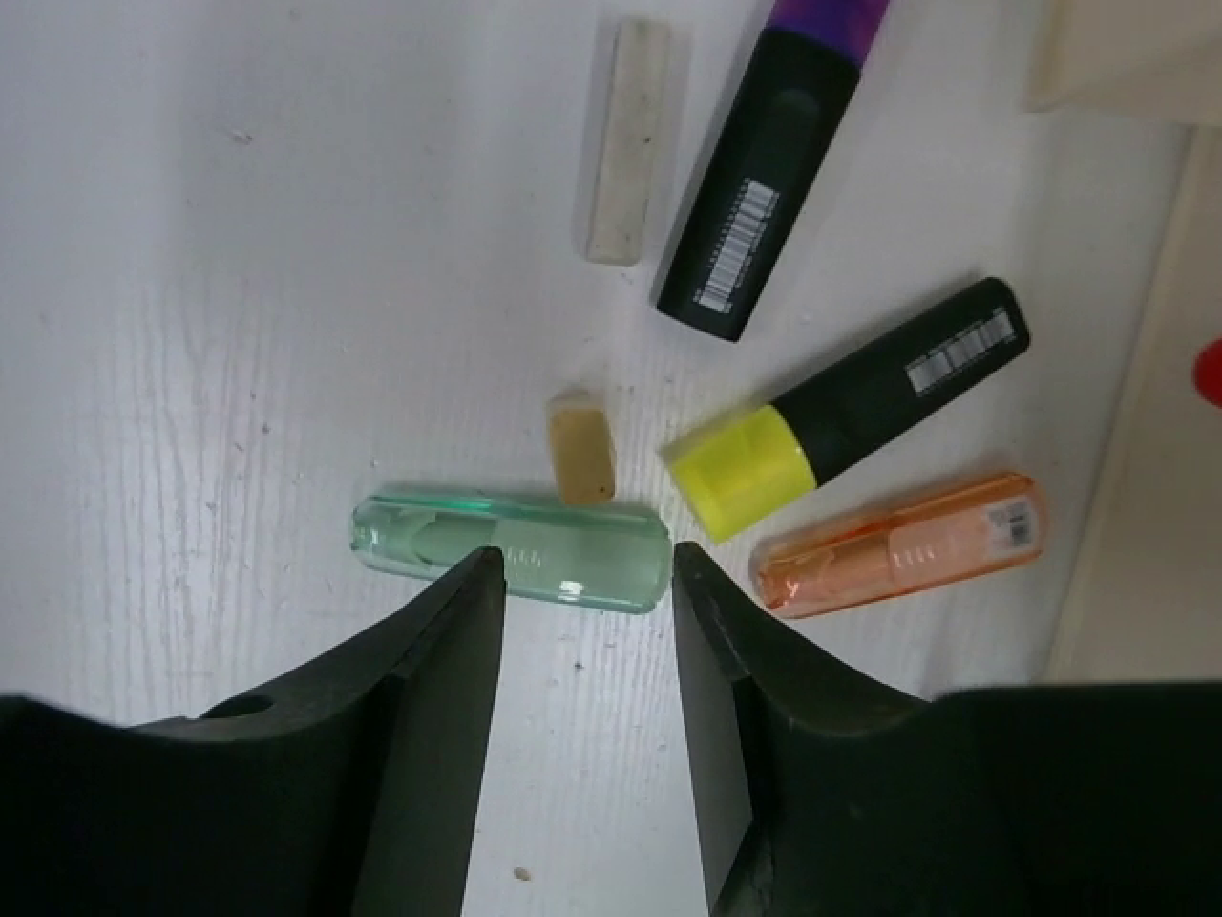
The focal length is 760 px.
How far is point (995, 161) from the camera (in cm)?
20.4
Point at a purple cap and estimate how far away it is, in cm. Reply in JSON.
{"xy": [842, 27], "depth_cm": 17.9}
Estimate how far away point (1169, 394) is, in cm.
20.7
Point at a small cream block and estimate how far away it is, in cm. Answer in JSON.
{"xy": [642, 42], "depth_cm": 17.1}
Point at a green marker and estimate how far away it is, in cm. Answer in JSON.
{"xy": [596, 558], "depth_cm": 20.1}
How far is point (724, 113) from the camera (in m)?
0.194
